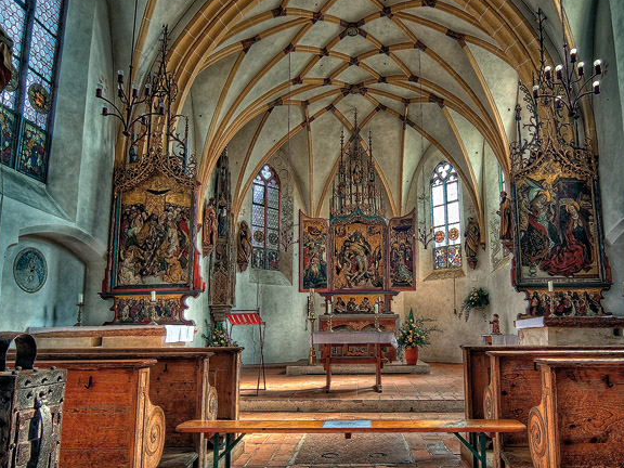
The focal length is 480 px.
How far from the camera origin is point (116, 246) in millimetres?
9482

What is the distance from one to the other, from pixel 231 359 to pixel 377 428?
211 centimetres

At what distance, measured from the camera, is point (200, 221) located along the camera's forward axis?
12122 millimetres

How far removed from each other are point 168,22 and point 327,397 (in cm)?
820

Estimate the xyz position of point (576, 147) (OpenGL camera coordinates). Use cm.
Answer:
(494, 159, -865)

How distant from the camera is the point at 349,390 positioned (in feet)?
27.1

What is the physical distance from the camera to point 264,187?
17.8m

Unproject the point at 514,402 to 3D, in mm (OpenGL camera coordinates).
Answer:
(1545, -1287, -3489)

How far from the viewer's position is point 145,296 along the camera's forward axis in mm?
9332

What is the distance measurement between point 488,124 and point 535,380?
34.6 ft

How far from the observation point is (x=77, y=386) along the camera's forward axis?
9.15 feet

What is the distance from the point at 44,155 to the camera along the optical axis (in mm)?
8703

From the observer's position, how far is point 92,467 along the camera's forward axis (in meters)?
2.79

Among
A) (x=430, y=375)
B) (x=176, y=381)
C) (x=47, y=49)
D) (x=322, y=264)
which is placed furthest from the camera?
(x=322, y=264)

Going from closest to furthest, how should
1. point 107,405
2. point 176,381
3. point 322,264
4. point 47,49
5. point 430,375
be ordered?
1. point 107,405
2. point 176,381
3. point 47,49
4. point 430,375
5. point 322,264

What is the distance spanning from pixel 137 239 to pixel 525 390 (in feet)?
26.0

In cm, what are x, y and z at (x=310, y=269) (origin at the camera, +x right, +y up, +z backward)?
(-1, -110, -1463)

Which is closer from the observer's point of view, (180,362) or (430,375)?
(180,362)

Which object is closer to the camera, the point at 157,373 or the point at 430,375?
the point at 157,373

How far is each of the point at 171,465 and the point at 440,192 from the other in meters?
15.3

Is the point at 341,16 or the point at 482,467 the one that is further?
the point at 341,16

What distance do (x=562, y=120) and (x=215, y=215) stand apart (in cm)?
835

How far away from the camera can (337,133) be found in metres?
17.5
